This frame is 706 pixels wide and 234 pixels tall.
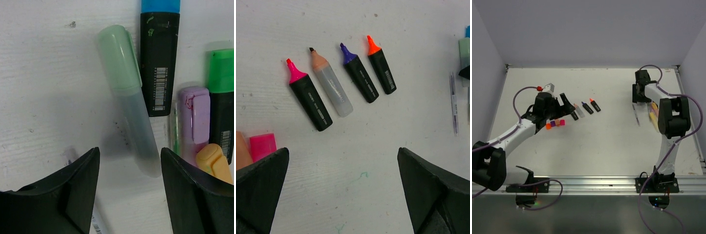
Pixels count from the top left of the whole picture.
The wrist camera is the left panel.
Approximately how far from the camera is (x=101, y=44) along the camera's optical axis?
130mm

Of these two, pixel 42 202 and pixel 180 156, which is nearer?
pixel 42 202

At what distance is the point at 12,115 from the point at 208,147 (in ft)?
0.51

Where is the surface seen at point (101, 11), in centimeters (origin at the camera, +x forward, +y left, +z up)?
(13.3, 1.0, 7.3)

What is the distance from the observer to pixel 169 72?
14.0 centimetres

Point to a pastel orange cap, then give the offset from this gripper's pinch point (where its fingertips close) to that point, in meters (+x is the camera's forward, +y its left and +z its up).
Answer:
[211, 163], offset (-0.003, -0.065, -0.017)

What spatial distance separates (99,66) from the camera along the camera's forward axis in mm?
144

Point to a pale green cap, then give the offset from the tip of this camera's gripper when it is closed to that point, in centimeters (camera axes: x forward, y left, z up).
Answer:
(120, 58), offset (-2.2, 0.8, 5.8)

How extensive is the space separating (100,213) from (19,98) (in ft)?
0.40

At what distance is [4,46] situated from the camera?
0.437 ft

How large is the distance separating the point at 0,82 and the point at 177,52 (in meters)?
0.13

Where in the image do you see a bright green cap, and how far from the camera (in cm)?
(225,70), 14.2 cm

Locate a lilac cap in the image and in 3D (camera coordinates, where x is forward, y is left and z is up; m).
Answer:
(195,105), at (0.147, -0.062, 0.009)

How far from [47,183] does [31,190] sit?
10mm

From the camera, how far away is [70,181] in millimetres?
83

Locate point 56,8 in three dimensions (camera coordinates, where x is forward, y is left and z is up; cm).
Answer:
(13.0, 4.0, 7.2)

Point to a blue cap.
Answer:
(160, 4)

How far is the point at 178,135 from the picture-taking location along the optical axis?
0.542ft

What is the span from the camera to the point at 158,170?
0.17 meters

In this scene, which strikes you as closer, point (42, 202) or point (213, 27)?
point (42, 202)

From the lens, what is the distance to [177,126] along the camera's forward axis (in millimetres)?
163
